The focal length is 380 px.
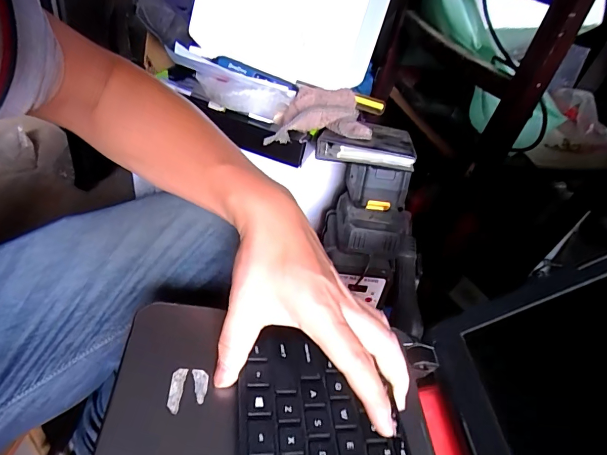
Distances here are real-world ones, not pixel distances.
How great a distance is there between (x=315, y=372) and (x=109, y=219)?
0.24 metres

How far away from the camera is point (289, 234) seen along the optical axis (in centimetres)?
26.2

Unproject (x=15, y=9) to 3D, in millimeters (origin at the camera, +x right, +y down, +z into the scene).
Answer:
(-180, -137, 230)

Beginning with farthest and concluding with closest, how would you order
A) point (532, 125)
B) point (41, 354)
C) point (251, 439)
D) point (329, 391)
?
point (532, 125) > point (41, 354) > point (329, 391) > point (251, 439)

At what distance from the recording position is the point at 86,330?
32.7 centimetres

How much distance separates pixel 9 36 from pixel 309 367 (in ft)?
0.95

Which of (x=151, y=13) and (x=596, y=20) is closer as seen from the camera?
(x=596, y=20)

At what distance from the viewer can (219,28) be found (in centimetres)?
99.4

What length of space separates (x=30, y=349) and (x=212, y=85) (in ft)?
1.62

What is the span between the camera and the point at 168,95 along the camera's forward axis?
1.021 feet

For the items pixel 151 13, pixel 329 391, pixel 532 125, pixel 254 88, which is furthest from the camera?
pixel 151 13

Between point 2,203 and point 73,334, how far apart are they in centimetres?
76.7

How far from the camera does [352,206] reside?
59.8 centimetres

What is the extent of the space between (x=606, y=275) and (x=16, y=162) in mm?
1176

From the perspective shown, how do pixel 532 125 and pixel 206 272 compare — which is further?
pixel 532 125

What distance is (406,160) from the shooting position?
1.653 feet

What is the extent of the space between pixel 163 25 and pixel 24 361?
695 millimetres

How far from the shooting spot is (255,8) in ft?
2.67

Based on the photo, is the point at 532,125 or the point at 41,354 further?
the point at 532,125

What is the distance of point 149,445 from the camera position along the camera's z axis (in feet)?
0.74

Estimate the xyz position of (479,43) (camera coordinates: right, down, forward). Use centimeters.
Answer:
(29.9, -31.3, 67.4)

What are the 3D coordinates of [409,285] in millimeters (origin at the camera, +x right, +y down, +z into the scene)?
(166, 92, 616)

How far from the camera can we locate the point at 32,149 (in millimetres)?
981
